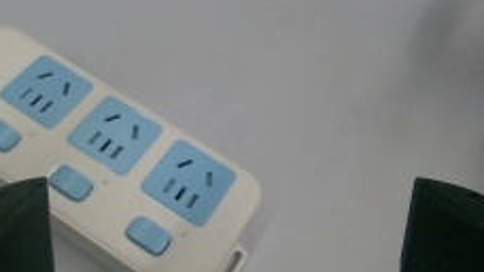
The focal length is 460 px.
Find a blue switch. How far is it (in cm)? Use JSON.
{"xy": [147, 234], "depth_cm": 19.9}
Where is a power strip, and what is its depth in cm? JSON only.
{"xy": [153, 200], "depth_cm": 20.9}
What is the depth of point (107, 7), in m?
0.30
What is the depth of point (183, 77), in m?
0.28
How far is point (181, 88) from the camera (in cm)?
27.8
